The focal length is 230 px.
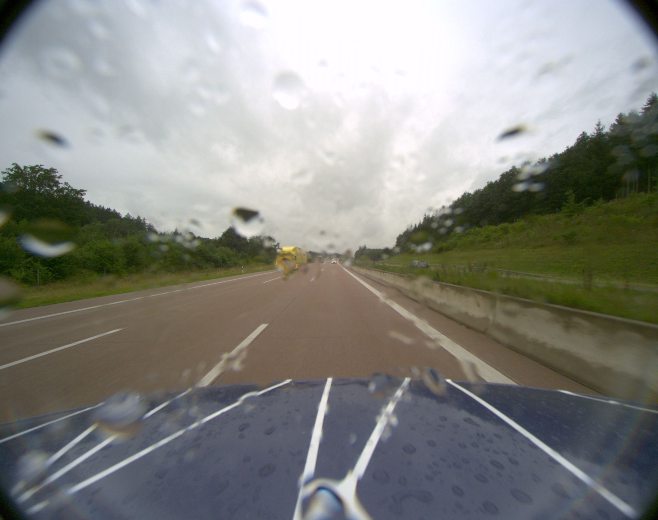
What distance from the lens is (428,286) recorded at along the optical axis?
24.8ft

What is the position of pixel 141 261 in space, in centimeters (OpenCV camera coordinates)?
(-2702, -20, 3313)

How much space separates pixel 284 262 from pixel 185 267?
1828 cm

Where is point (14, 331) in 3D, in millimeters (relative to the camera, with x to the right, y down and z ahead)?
(-8504, 1862, 6214)

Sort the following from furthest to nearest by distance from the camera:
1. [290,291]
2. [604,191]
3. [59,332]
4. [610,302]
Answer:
[604,191], [290,291], [59,332], [610,302]

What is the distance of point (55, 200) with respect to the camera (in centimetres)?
4525

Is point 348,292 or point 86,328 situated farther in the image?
point 348,292

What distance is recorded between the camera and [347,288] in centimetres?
1323

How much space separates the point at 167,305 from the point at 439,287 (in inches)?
405

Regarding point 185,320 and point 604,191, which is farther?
point 604,191

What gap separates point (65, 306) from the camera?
9956 mm

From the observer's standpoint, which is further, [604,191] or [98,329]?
[604,191]

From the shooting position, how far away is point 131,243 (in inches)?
1253

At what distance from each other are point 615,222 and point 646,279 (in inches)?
624

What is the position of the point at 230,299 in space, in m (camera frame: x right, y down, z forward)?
(-4.55, 1.67, 10.57)

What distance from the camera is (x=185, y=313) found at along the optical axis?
25.7 ft

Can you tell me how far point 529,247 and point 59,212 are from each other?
85.5 m

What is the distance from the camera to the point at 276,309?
8154 millimetres

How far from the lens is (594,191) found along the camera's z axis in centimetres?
4593

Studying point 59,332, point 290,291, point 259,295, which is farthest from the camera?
point 290,291

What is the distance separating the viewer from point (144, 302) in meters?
10.4

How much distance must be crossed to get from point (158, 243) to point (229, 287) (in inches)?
1394

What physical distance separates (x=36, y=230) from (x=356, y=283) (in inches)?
1634
